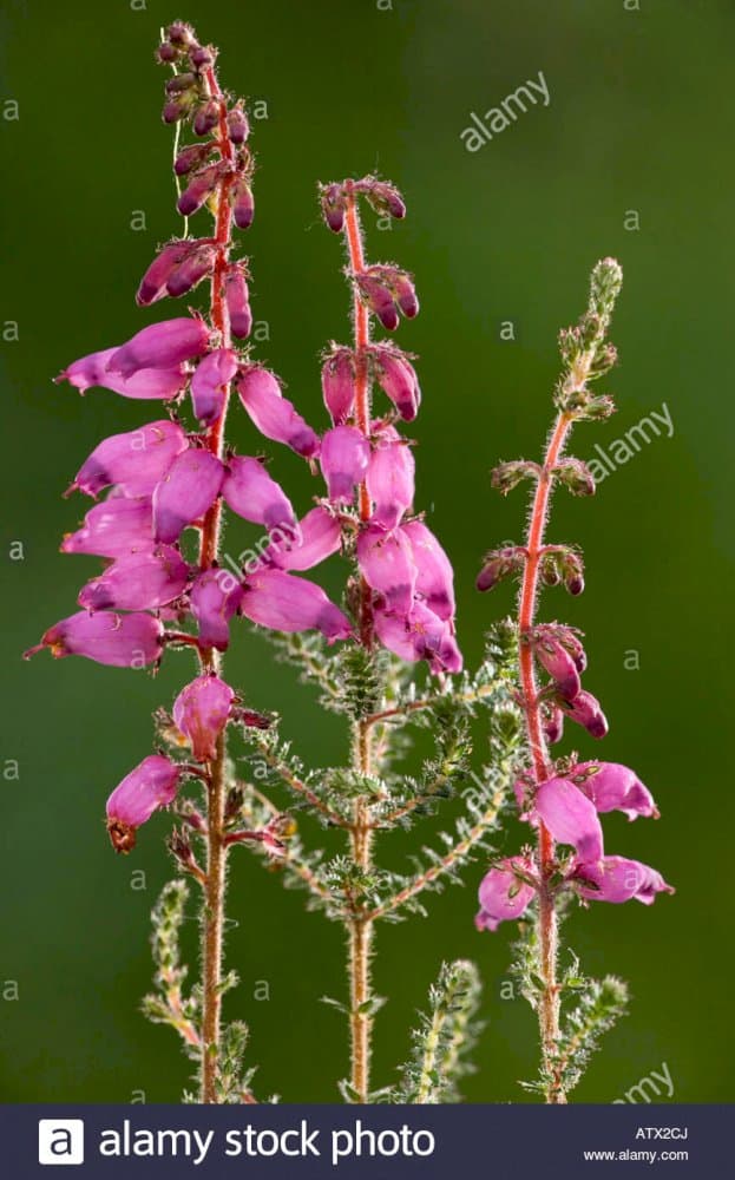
(1) Does the pink flower cluster seen at (215,477) measure wider than 60mm across?
Solution: no
(2) Ignore everything else; how wide is the red flower stem seen at (214,655)? Reply in plain English.
Solution: It's about 1mm across.
(3) What depth would a depth sensor at the camera report for the red flower stem seen at (214,655)? Reply in plain English.
Solution: It's roughly 166mm from the lens.
(4) How far into the scene is the pink flower cluster seen at (215,477), counting from the camera? Reply in plain English.
Solution: Close to 162mm.
(5) I need the length of the pink flower cluster seen at (215,477). Reply in plain English.
Solution: Approximately 59mm.
